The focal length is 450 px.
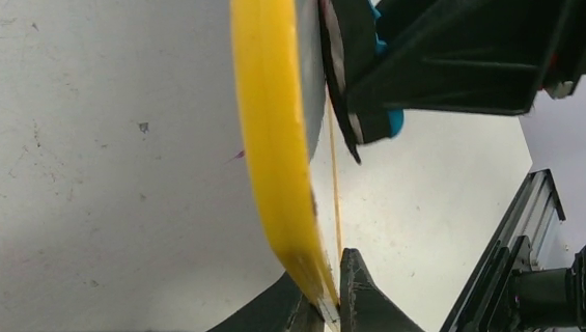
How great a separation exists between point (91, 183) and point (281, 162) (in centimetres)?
14.2

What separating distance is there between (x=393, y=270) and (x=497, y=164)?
28.5 cm

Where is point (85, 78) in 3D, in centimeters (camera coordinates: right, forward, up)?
(-8.2, 19.5, 3.5)

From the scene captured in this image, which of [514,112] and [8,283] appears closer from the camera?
[8,283]

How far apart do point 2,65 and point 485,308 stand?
0.408 metres

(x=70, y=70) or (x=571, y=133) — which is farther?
(x=571, y=133)

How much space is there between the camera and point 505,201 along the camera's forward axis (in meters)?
0.522

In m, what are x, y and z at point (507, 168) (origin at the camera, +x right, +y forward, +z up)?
(0.278, 0.552, -0.002)

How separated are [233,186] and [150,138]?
4.7 centimetres

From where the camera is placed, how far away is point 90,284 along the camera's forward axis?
174 mm

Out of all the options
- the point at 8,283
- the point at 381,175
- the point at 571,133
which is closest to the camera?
the point at 8,283

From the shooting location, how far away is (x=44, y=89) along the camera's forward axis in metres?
0.183

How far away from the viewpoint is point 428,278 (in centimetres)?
34.8

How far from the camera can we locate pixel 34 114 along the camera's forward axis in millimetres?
178

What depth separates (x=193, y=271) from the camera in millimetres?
206

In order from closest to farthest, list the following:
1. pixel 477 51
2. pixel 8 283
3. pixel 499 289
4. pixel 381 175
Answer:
pixel 8 283, pixel 477 51, pixel 381 175, pixel 499 289

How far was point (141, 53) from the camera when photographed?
217 mm

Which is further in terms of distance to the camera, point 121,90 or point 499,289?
point 499,289

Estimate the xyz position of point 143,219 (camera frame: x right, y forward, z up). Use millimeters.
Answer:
(-62, 196, -23)

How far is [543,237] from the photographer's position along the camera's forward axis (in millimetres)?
601

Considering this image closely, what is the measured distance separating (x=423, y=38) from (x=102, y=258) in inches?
5.93

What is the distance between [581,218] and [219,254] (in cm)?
67.8

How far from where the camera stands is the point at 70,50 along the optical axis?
7.63 inches
